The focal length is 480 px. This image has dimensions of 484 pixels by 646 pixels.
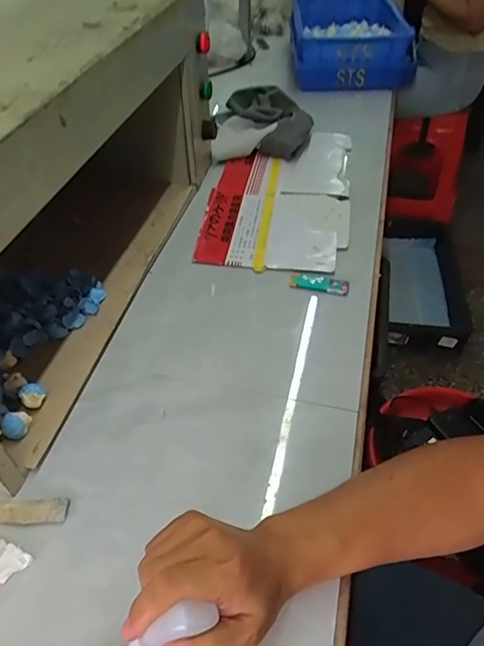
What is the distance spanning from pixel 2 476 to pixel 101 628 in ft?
0.521

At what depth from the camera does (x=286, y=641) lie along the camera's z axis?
37.2cm

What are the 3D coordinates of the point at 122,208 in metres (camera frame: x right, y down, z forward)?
(-0.191, -0.182, 0.777)

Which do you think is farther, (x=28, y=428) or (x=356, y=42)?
(x=356, y=42)

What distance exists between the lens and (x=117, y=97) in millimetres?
515

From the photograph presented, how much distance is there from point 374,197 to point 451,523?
19.95 inches

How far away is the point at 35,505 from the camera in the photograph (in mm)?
447

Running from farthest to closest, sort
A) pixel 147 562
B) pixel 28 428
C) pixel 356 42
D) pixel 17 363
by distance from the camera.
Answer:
pixel 356 42, pixel 17 363, pixel 28 428, pixel 147 562

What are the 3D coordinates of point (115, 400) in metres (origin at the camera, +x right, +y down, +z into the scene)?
(-0.143, 0.088, 0.539)

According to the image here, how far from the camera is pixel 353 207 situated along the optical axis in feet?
2.505

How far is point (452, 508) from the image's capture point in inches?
16.20

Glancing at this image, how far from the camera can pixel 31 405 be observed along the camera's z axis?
0.503 metres

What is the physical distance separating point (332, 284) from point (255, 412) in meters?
0.218

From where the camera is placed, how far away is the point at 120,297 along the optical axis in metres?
0.629

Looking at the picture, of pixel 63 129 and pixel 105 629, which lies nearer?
pixel 105 629

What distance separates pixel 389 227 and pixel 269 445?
4.525 ft

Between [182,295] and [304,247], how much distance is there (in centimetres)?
19.7

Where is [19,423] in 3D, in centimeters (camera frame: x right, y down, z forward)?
(-22.7, 10.2, 48.5)

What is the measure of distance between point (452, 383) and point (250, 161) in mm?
934

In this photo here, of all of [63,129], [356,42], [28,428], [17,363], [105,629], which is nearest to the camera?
[105,629]

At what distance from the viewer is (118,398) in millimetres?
541

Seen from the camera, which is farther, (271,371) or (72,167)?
(271,371)

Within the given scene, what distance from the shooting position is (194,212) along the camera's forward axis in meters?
0.766
